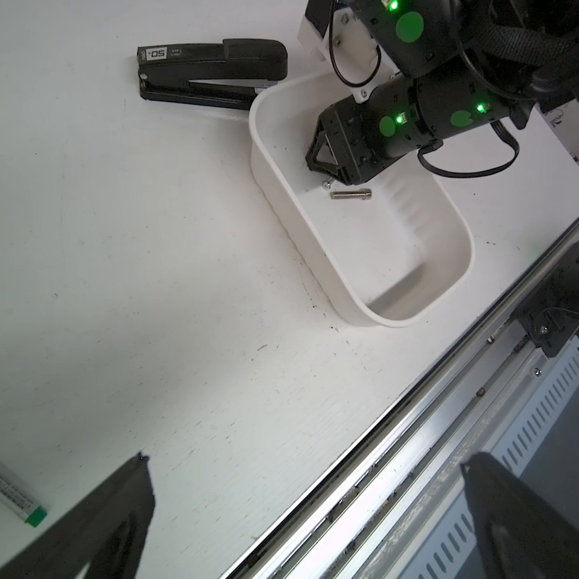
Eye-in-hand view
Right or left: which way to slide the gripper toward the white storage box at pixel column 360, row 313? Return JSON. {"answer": "right"}
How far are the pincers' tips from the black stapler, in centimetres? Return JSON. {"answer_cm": 35.5}
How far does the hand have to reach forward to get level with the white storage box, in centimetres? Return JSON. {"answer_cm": 18.4}
